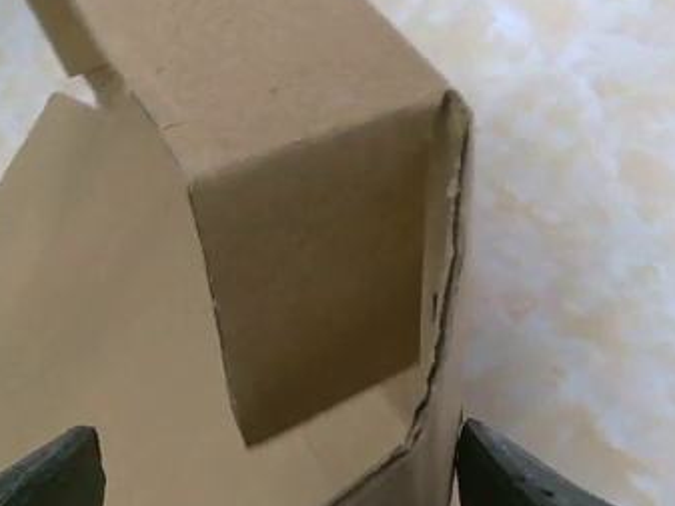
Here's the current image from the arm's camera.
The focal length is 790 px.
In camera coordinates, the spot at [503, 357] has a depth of 11.9in.
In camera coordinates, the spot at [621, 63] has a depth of 13.3in.
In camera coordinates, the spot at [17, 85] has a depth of 15.6in.
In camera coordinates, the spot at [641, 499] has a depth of 10.8in.
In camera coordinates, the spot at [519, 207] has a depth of 12.7in.
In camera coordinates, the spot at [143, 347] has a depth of 12.4in.
